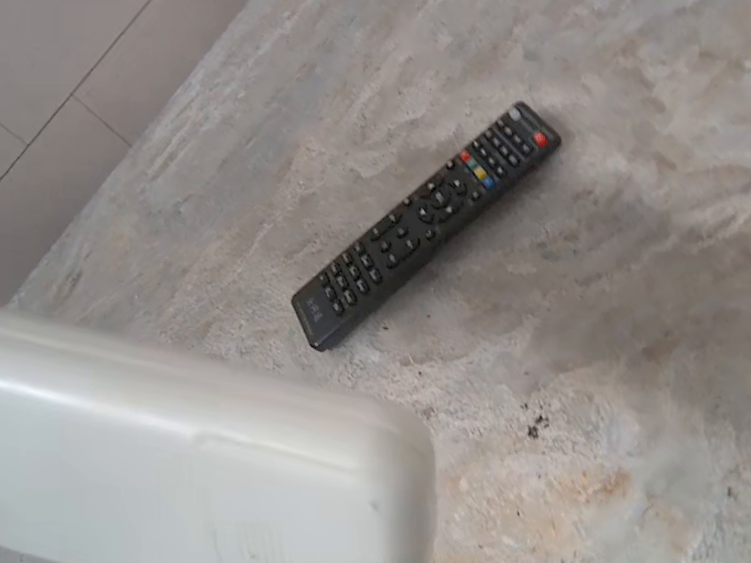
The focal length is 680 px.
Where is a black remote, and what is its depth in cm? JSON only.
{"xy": [372, 267], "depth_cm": 38.1}
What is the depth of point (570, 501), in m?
0.291
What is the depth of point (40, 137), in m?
0.642
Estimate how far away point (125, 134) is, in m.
0.689
